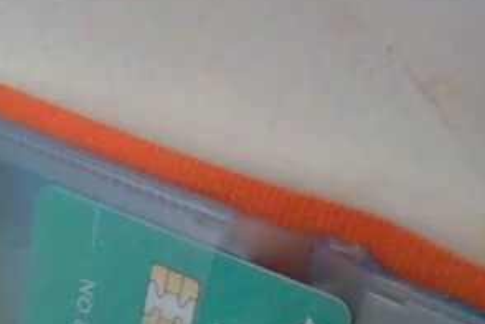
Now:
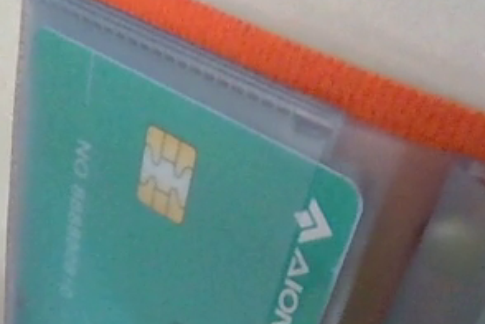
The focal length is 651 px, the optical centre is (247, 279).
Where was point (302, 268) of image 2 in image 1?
moved
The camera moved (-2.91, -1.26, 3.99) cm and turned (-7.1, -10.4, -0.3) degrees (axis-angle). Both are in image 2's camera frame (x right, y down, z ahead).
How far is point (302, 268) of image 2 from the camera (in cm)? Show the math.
Same point in image 1: it moved, so can't triangulate
Depth ≈ 7.7 cm
